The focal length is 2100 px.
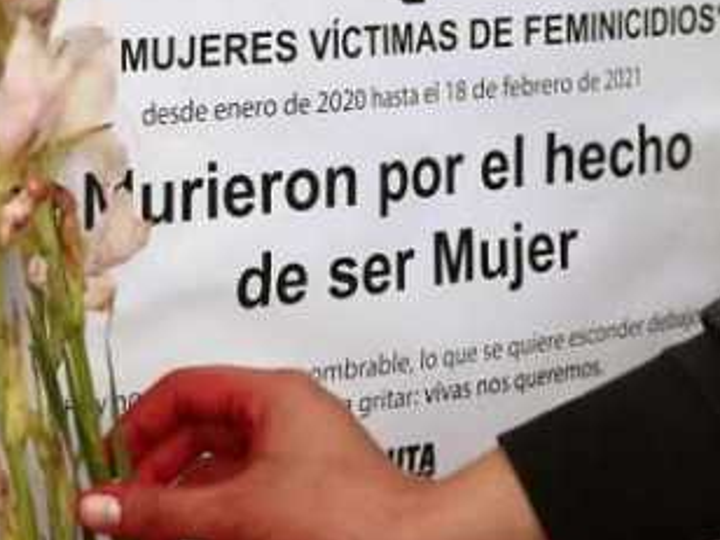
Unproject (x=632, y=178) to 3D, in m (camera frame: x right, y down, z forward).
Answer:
(0.15, -0.05, 1.12)

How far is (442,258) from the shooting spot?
3.45 feet

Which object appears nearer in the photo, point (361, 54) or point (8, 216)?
point (8, 216)

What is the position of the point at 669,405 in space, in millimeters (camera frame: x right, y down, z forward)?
(129, 56, 869)

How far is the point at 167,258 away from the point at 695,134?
1.07 ft

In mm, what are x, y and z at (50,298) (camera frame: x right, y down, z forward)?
(-129, 12, 877)

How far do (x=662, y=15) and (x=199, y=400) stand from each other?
0.35m

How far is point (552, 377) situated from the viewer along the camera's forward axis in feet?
3.64

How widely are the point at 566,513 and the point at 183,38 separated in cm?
28

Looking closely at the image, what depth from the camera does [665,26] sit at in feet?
3.65

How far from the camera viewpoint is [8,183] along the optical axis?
0.86 metres

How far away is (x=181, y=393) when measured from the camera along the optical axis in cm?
94

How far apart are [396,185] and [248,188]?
83 mm

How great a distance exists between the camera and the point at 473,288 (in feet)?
3.51

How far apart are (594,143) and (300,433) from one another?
299 millimetres

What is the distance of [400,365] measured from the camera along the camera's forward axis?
1.05m

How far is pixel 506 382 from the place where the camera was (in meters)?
1.09

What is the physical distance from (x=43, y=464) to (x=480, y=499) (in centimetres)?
18

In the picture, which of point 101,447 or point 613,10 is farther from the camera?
point 613,10

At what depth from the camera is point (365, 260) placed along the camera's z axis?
3.36 feet

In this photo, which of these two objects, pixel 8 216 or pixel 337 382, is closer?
pixel 8 216
